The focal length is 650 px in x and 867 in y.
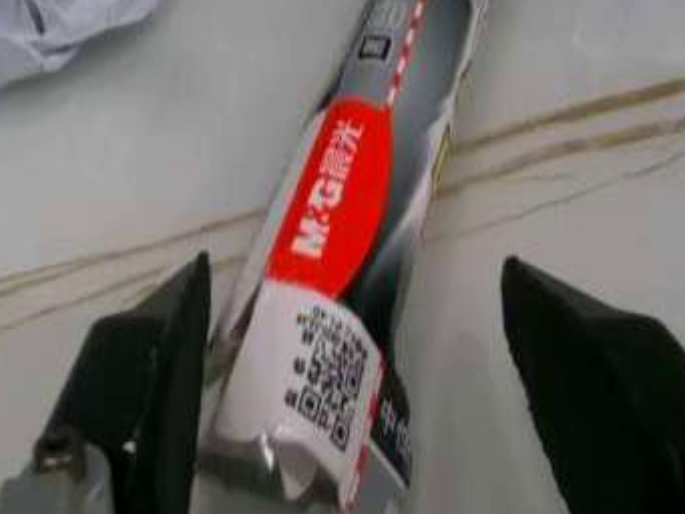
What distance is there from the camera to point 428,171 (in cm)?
14.6

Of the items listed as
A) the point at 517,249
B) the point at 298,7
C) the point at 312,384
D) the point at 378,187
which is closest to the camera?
the point at 312,384

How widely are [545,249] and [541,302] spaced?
0.04 m

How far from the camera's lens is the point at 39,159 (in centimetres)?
18.2

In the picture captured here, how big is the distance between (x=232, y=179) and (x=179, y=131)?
2.4cm

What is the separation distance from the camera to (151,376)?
9.7cm

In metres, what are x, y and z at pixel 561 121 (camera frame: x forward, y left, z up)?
(0.186, -0.060, 0.028)

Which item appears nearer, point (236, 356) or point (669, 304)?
point (236, 356)

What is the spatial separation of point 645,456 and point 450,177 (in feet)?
0.30

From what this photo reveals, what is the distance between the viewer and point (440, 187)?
0.17 metres

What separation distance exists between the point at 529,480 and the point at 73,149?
13.9cm

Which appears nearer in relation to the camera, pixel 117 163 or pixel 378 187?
pixel 378 187

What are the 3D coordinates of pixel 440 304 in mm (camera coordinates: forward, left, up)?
(152, -23, -8)

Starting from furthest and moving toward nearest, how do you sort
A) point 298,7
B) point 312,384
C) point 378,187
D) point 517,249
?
point 298,7
point 517,249
point 378,187
point 312,384

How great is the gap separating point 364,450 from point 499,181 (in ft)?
0.26

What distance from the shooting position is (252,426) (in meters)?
0.11

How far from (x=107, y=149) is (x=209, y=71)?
38 mm

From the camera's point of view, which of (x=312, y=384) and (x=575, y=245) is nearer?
(x=312, y=384)

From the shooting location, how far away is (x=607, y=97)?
7.51 inches

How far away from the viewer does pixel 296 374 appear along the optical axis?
4.46 inches

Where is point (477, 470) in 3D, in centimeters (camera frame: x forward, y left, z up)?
(12.9, -2.7, -3.2)

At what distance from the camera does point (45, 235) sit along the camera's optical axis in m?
0.17

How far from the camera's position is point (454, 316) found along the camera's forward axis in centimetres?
15.0
